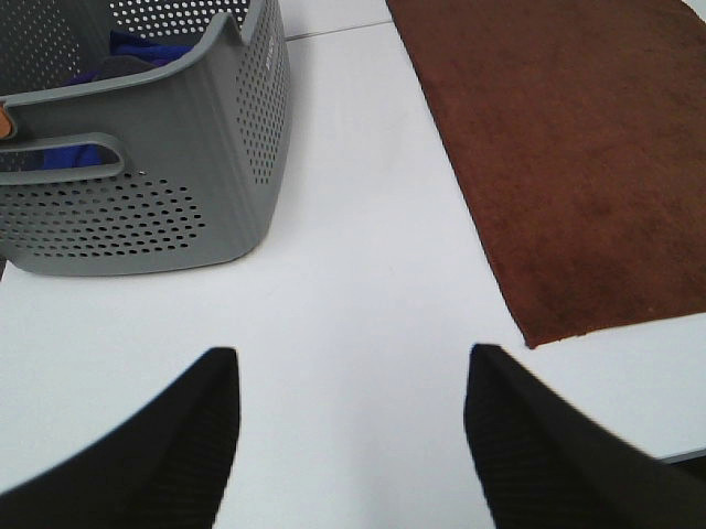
which is nearer, the spot at x=323, y=461 or the spot at x=681, y=190
A: the spot at x=681, y=190 B: the spot at x=323, y=461
B: the spot at x=323, y=461
Estimate the distance between the camera and the basket at x=167, y=211.
A: 180cm B: 40cm C: 85cm
B: 40cm
In this picture, how far from the camera is the spot at x=141, y=442?
A: 4cm B: 2cm C: 8cm
C: 8cm
Calculate the distance from the spot at x=534, y=249 to the basket at x=167, y=211.
A: 61cm B: 278cm C: 29cm D: 131cm
C: 29cm
How far from the camera would you say the spot at x=204, y=258 is?
A: 90cm B: 45cm C: 23cm D: 180cm
B: 45cm
So how much further back is the spot at x=534, y=249 than the spot at x=184, y=57, then?
A: 12cm B: 24cm C: 48cm D: 6cm
A: 12cm
what depth is the spot at x=320, y=298 at
A: 189cm B: 44cm C: 21cm D: 91cm
B: 44cm
